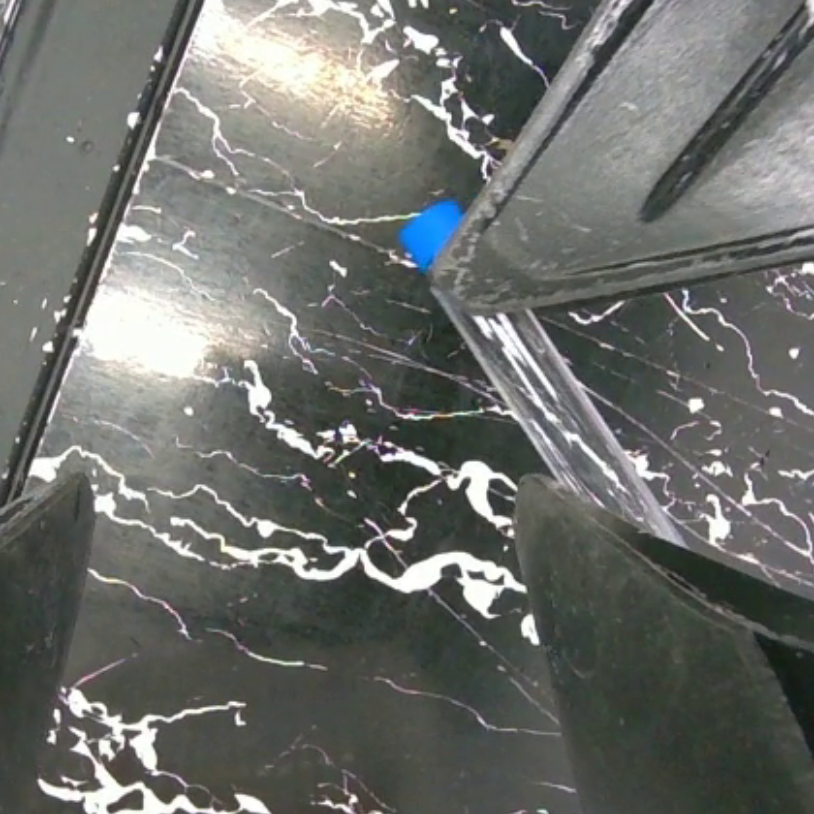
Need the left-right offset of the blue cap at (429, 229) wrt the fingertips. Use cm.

2.4cm right

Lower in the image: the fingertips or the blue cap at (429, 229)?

The fingertips

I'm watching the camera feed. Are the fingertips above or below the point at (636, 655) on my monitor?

Above

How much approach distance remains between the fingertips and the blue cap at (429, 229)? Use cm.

About 3.4cm

